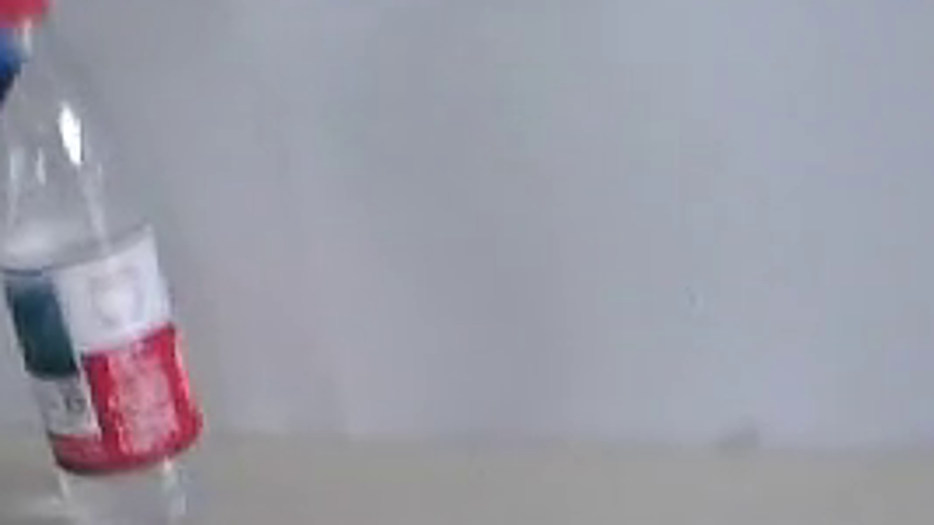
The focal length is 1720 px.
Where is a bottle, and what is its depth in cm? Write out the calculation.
Pixel: (82, 274)
Opposite edges: (2, 266), (151, 228)
Apparent size = √((151 - 2)² + (266 - 228)²) = 154 px
True size ≈ 6.1 cm
Depth = focal length · true size / apparent size = 1720 · 6.1 / 154 = 68.1 cm
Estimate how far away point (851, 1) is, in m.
0.63
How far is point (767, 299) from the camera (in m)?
0.69
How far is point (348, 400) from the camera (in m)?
0.80
